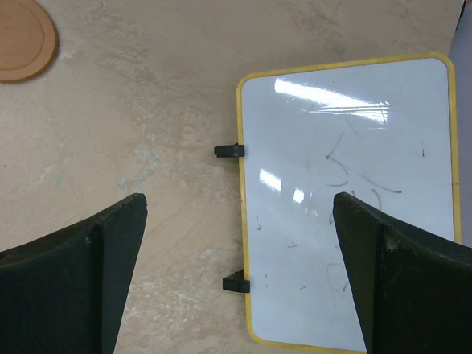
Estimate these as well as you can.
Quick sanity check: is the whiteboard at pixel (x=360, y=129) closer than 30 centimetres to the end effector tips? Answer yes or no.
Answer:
yes
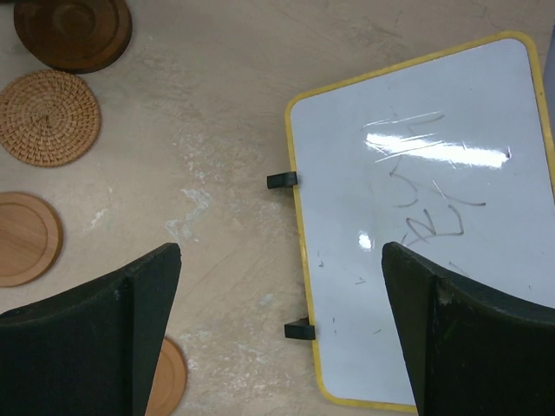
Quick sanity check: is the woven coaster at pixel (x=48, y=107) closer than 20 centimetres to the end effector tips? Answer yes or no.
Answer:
no
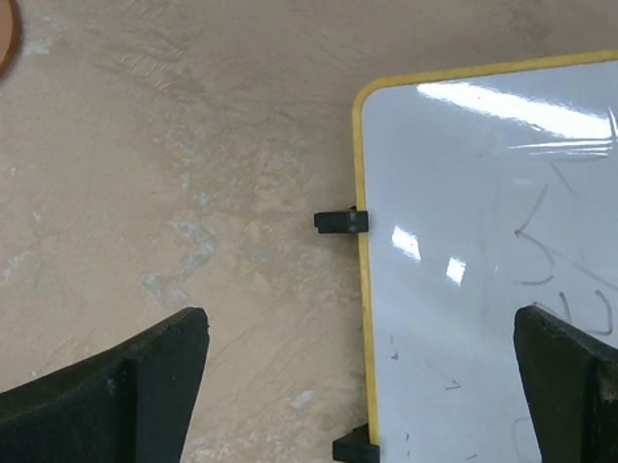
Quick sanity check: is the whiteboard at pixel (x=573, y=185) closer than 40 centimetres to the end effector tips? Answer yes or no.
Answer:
yes
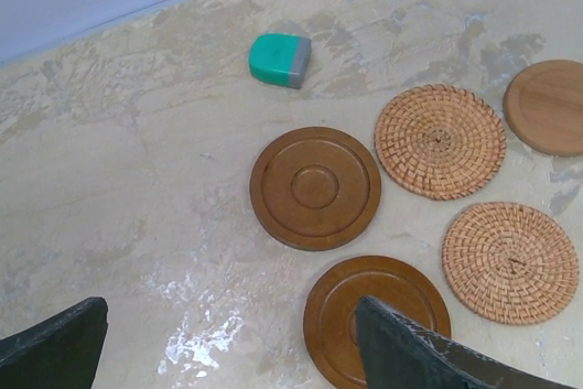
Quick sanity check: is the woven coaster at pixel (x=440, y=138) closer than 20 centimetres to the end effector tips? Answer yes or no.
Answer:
no
